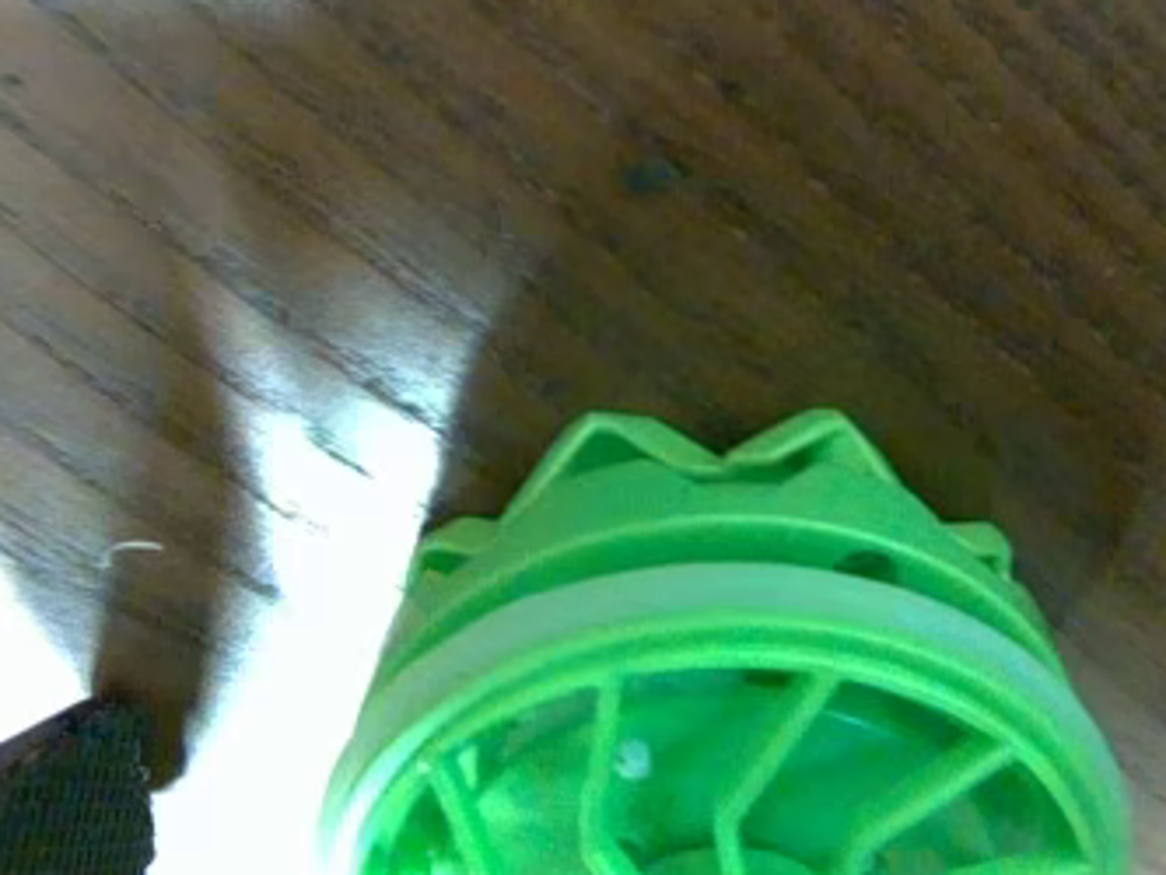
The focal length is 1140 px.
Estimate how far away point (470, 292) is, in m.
0.08
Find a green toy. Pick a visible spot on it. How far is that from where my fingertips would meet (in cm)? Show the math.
Where the fingertips would meet: at (663, 765), depth ≈ 9.5 cm
Green toy: at (730, 768), depth ≈ 6.3 cm
Forward = object depth - fingertip depth = 6.3 - 9.5 = -3.2 cm
Right of the fingertips ≈ 0.4 cm
Down from the fingertips ≈ -1.1 cm
Distance = sqrt(forward^2 + right^2 + down^2) = sqrt((-3.2)^2 + 0.4^2 + (-1.1)^2) = 3.4 cm
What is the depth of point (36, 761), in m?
0.08
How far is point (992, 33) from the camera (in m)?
0.07
